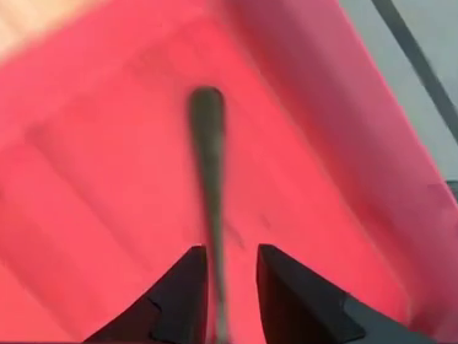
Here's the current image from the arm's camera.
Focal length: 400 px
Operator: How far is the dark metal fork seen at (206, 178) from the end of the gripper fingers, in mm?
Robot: The dark metal fork seen at (206, 178) lies roughly 107 mm from the fingertips.
